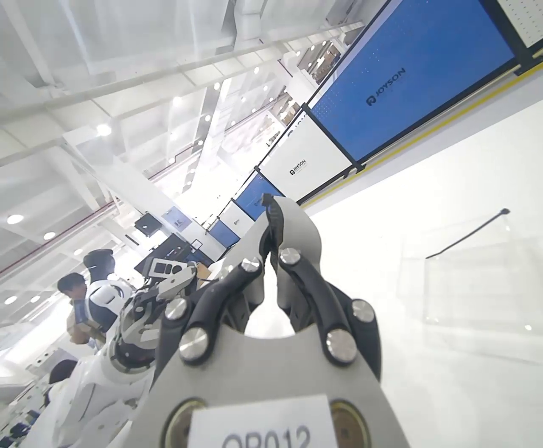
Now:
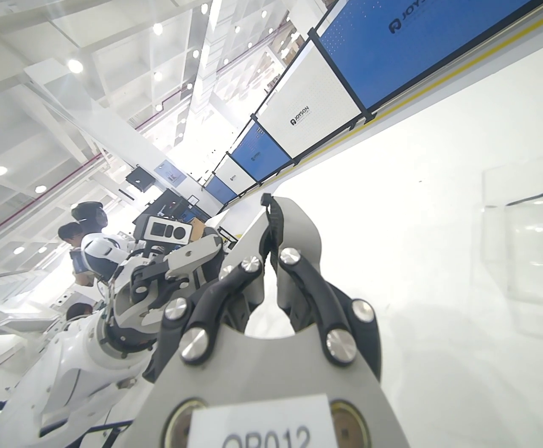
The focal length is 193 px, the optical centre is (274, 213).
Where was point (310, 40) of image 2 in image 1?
[304, 110]
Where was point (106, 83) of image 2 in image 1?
[128, 142]
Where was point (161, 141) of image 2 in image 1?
[171, 188]
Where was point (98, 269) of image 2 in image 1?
[98, 319]
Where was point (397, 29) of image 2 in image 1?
[373, 102]
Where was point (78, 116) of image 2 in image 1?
[99, 169]
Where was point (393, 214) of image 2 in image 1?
[365, 264]
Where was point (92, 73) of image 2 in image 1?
[117, 135]
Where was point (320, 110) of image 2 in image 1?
[315, 162]
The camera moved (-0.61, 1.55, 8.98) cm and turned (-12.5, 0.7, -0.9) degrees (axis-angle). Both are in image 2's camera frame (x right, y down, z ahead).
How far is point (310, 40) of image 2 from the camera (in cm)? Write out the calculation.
Same point in image 1: (304, 110)
Lens distortion: small
With the camera's turn undone = (304, 110) rotated by (12.5, -0.7, 0.9) degrees = (308, 49)
Shift in y = 49 - 40 = 9 px, too small to triangulate
Estimated depth ≈ 190.6 cm
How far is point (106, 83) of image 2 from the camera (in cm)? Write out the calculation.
Same point in image 1: (128, 142)
Lens distortion: small
With the camera's turn undone = (128, 142) rotated by (12.5, -0.7, 0.9) degrees = (108, 85)
Shift in x = 108 - 106 = 2 px, too small to triangulate
Estimated depth ≈ 448.0 cm
